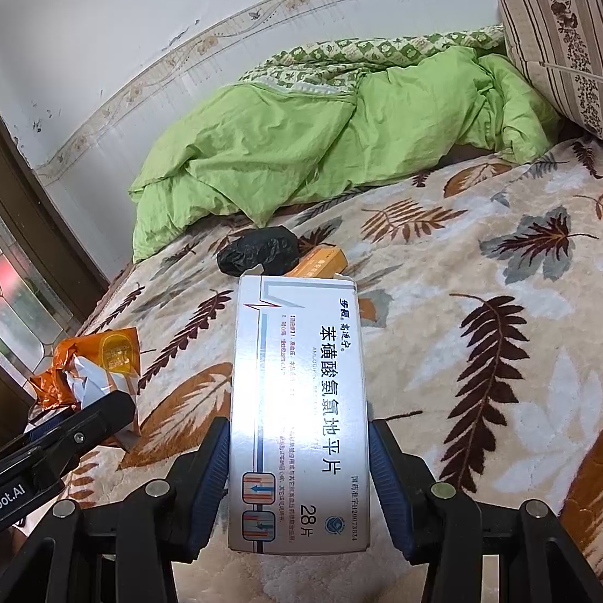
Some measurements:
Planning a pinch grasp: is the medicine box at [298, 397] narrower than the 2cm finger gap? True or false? False
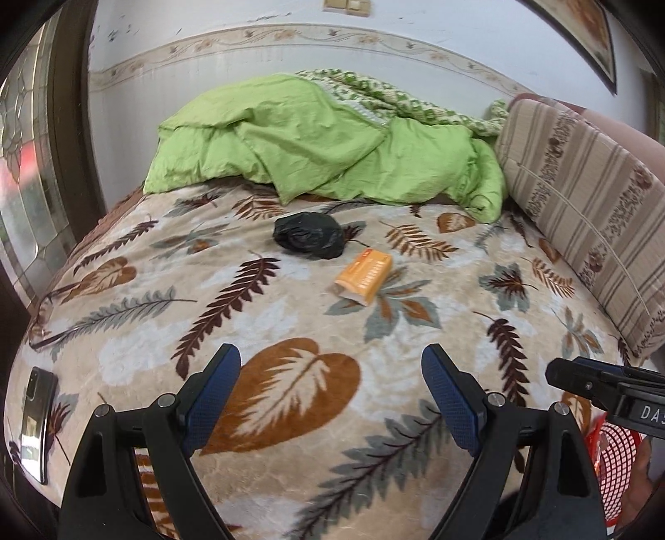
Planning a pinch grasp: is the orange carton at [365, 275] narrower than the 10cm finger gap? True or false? True
